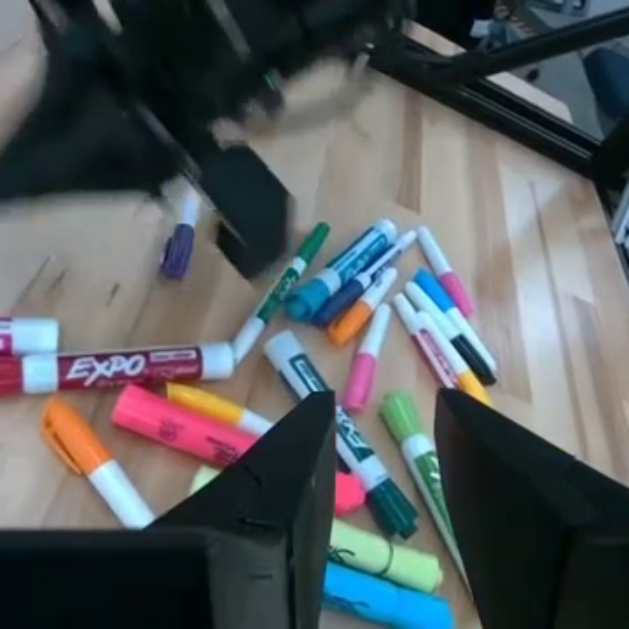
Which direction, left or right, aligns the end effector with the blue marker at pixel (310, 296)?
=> Left
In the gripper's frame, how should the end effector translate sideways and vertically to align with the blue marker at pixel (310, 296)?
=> Left: 1.1 inches and down: 1.8 inches
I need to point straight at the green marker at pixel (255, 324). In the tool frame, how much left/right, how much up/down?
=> Left: 2.2 inches and down: 2.1 inches
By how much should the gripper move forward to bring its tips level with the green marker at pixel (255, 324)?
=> 7.7 inches
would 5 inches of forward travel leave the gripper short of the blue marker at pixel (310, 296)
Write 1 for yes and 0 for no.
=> 1
